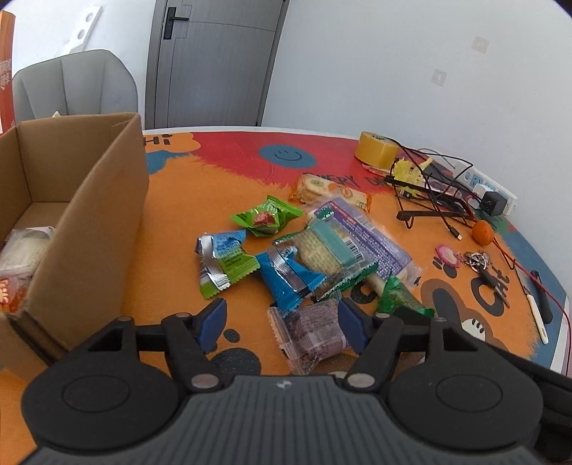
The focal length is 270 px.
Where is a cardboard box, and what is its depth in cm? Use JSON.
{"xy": [76, 175], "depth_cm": 20.1}
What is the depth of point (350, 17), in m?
0.885
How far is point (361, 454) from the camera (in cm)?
3.6
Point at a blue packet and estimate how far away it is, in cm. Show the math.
Position in the image: (289, 281)
Opposite edges: (269, 247), (304, 297)
Size in the image = √((304 − 269)² + (297 − 247)²) = 61 px
Real size ≈ 4.7 cm
Distance from the camera = focal length × real size / size in the image = 270 × 4.7 / 61 = 20.8 cm
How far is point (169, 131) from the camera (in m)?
0.413
